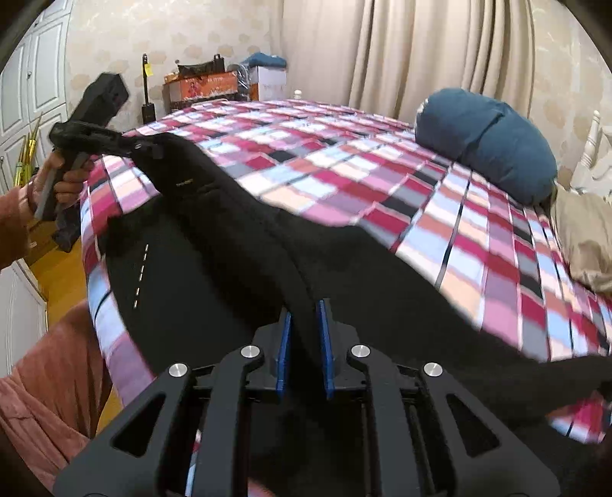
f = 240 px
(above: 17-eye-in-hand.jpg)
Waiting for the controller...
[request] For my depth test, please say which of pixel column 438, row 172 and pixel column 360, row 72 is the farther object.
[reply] pixel column 360, row 72
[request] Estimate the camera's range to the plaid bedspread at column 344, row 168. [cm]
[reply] 46.9
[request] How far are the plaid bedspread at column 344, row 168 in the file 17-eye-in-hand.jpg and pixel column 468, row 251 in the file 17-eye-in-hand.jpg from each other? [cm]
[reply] 29.4
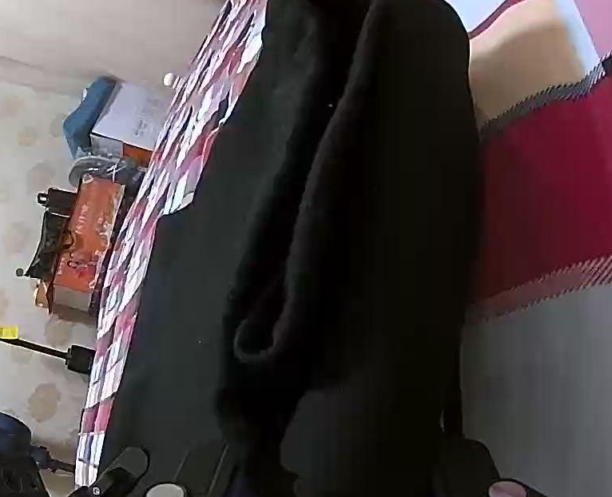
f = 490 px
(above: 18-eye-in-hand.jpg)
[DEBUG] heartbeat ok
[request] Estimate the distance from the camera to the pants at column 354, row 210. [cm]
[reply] 10.8
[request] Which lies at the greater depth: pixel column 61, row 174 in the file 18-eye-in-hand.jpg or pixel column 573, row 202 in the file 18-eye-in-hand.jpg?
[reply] pixel column 61, row 174 in the file 18-eye-in-hand.jpg
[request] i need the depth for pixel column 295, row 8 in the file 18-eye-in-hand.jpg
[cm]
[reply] 12.9
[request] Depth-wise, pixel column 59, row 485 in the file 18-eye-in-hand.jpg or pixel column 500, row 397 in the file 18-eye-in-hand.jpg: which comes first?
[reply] pixel column 500, row 397 in the file 18-eye-in-hand.jpg
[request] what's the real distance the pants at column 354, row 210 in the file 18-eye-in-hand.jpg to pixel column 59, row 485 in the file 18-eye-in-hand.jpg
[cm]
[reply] 218.7
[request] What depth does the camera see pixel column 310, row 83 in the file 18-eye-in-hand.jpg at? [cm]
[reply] 11.7
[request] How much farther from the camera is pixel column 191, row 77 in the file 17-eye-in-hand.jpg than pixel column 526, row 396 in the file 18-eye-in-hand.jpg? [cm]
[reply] 120.8
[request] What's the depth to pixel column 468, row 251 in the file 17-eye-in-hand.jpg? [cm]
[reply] 30.2
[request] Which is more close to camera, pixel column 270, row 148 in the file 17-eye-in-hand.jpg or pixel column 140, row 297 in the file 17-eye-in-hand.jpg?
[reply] pixel column 140, row 297 in the file 17-eye-in-hand.jpg
